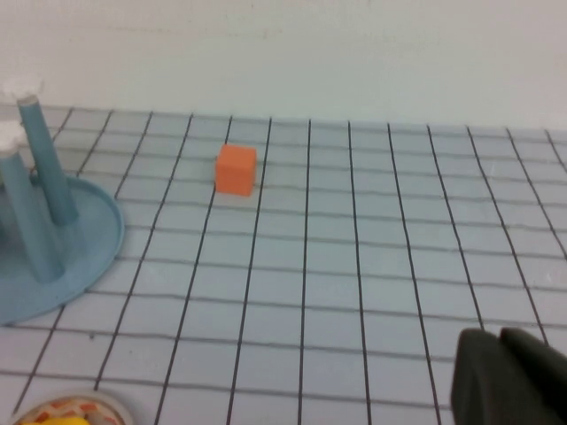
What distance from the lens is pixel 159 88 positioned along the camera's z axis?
656mm

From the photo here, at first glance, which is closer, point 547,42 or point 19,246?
point 19,246

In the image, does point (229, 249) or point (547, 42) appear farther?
point (547, 42)

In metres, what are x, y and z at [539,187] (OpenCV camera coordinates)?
(0.289, -0.035, 0.594)

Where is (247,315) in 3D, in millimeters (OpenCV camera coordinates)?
(-24, 80, 441)

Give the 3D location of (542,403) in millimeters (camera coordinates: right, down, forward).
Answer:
(42, 29, 84)

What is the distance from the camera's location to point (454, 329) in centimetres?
44.3

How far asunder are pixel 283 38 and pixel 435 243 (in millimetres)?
288

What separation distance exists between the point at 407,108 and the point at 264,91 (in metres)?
0.178

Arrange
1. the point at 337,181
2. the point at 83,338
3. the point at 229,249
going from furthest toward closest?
1. the point at 337,181
2. the point at 229,249
3. the point at 83,338

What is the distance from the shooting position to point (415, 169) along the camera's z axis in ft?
1.997

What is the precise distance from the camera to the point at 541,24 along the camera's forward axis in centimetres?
59.5

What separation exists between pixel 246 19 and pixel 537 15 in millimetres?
318

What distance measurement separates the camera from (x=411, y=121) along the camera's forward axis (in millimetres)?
679

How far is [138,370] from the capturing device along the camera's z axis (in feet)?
1.306

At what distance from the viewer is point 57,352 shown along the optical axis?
406 mm

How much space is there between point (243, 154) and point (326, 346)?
0.227 metres

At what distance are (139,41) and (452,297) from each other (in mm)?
439

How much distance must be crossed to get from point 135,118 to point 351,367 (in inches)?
16.30

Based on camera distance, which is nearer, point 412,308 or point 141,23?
point 412,308

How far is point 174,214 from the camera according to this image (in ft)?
1.743

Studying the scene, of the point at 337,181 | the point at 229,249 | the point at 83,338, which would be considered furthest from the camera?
the point at 337,181

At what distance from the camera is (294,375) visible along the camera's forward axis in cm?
40.2
